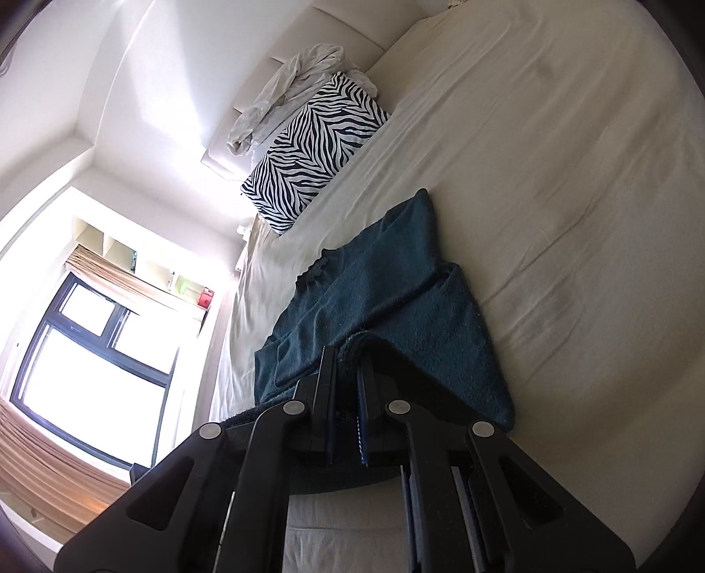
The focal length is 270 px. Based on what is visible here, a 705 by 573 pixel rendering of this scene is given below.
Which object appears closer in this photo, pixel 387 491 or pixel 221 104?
pixel 387 491

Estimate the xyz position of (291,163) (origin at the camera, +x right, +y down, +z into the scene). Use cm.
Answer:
(-19.3, -43.0, 89.5)

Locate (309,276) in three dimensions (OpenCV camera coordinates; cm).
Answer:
(-8.0, -1.6, 59.9)

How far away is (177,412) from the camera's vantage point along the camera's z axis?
202.6cm

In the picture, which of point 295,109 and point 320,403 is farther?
point 295,109

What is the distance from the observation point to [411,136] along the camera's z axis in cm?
49.8

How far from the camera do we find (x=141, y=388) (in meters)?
2.040

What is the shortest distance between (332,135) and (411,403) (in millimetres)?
889

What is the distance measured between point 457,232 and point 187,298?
3016 mm

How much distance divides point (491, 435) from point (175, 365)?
3.046m

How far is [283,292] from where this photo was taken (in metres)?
0.710

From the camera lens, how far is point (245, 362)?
2.406 feet

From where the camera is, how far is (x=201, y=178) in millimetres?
2116

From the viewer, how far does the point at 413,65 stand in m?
0.730

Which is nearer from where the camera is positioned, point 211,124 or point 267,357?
point 267,357

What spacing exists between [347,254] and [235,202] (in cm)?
221.6

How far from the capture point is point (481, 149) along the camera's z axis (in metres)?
0.313

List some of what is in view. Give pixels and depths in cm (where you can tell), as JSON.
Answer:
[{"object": "bright window", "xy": [88, 352]}, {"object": "sweater", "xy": [396, 300], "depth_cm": 32.9}]
